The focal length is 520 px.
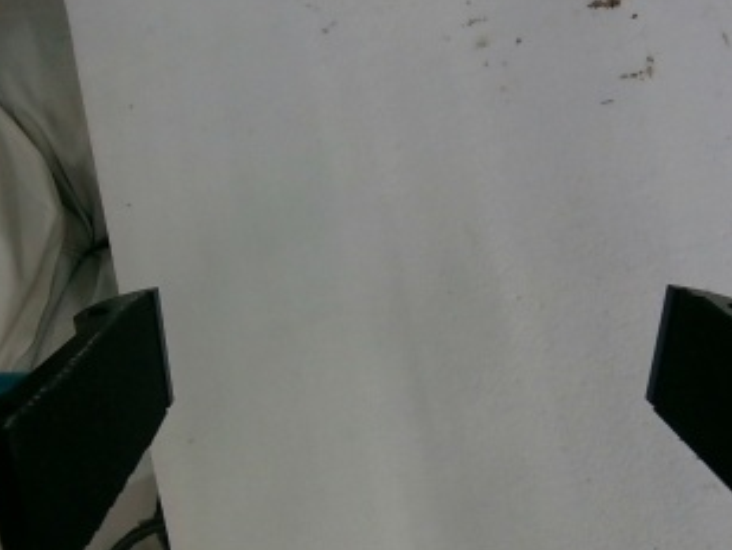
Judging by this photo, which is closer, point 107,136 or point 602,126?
point 602,126

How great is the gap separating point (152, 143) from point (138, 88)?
2.8 cm

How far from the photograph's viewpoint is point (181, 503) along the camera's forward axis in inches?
8.63

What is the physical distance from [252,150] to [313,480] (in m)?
0.145

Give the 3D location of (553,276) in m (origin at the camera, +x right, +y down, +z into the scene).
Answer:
(0.075, 0.000, 0.209)

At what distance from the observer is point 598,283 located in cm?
20.6

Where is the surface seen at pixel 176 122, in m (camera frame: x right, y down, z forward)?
(-0.088, -0.071, 0.235)

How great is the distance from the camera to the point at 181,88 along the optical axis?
9.32 inches

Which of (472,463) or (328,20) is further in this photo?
(328,20)

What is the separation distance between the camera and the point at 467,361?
0.689 ft

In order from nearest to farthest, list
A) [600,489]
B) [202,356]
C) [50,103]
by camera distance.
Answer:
1. [600,489]
2. [202,356]
3. [50,103]

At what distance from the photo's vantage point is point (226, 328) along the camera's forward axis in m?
0.224

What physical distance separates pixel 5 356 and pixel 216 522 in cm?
22.0

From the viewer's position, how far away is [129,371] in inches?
3.28

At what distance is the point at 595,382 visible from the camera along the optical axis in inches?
8.00

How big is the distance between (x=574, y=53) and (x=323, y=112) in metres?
0.108

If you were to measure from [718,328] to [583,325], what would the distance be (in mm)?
127

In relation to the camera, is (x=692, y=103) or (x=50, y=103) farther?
(x=50, y=103)

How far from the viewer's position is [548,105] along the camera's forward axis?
215mm

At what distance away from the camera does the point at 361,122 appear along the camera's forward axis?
0.224 m

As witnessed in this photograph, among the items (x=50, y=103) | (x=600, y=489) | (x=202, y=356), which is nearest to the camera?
(x=600, y=489)

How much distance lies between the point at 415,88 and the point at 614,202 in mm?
95

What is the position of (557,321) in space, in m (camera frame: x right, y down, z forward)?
(0.076, 0.018, 0.207)
